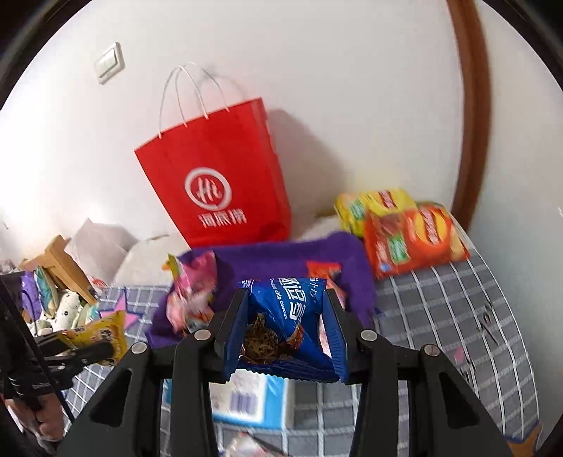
[request] How far does the red paper bag at x=218, y=176 lie from the point of view of this shot, in centimeters? No need to be exact.
[reply] 33 centimeters.
[request] In this image, which is closer: the orange chip bag at x=415, y=239 or the light blue box at x=253, y=401?
[reply] The light blue box.
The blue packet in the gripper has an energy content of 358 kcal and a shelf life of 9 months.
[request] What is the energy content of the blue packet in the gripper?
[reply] 358 kcal
[request] From the light blue box at x=253, y=401, how far is the blue cookie packet at x=285, y=323, in centimeters? No need to be exact.
[reply] 15 centimeters.
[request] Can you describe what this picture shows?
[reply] A dark gripper holds a shiny blue packet above a patterned cloth, with a purple container, a red paper bag and other packets around it.
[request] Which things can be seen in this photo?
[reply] A red paper bag, a purple container, several snack packets, a light blue and white box and a patterned cloth are in view.
[request] From the camera's point of view, is the yellow chip bag at x=373, y=204 or point x=353, y=263 farther away?
[reply] The yellow chip bag at x=373, y=204.
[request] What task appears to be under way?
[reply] Picking up and sorting snack packets
